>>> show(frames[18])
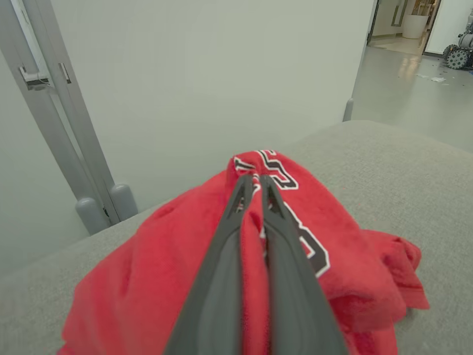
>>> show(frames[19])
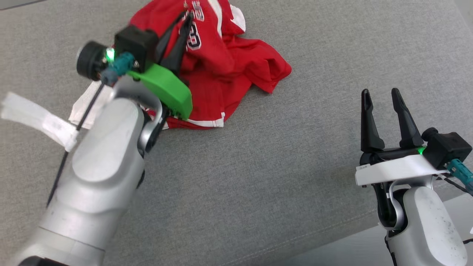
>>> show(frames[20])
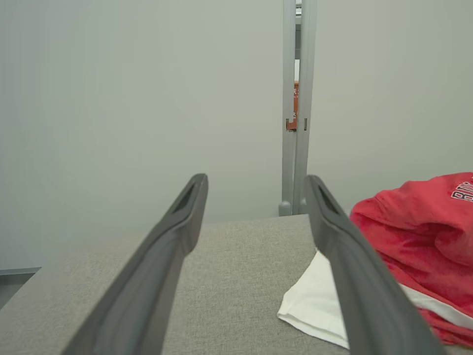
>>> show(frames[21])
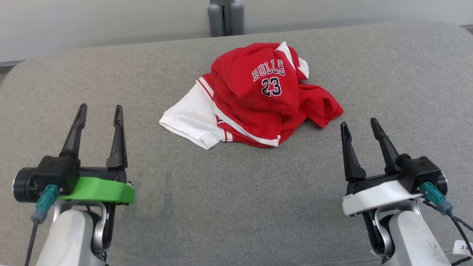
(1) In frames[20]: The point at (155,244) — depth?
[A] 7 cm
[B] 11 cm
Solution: [A] 7 cm
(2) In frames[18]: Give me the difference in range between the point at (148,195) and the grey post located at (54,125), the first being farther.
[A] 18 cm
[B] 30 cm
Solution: [A] 18 cm
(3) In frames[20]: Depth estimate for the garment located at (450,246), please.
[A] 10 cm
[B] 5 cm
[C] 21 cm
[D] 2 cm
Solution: [C] 21 cm
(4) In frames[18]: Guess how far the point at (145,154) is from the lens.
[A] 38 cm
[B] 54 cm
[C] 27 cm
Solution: [B] 54 cm
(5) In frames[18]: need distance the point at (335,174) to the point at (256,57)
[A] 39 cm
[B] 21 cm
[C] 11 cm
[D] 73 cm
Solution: [A] 39 cm
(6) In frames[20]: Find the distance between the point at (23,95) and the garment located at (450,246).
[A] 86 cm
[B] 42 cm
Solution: [A] 86 cm
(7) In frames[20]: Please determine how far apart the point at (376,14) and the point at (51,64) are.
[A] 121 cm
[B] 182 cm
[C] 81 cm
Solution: [C] 81 cm
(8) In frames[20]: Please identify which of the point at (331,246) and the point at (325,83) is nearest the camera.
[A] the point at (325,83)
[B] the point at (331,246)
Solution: [B] the point at (331,246)
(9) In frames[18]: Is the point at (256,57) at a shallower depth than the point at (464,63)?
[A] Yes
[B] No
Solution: [A] Yes
